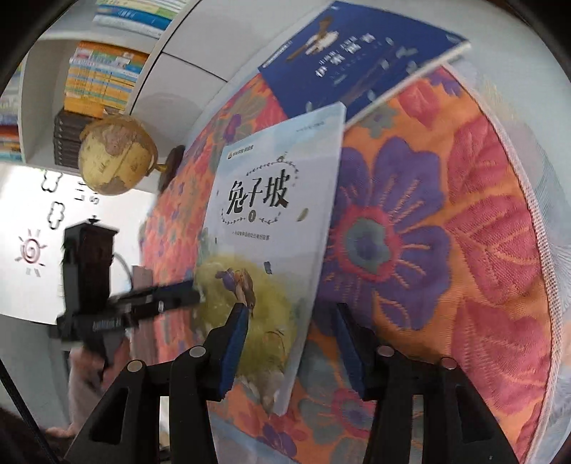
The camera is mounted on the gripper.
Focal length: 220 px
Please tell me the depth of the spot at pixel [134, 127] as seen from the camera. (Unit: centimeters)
31.1
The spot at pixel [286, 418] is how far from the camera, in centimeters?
13.4
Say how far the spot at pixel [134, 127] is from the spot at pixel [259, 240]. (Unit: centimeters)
40.6
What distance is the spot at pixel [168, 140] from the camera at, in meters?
0.480
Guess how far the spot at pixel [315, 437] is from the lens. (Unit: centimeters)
11.4
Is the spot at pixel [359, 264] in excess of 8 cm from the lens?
yes
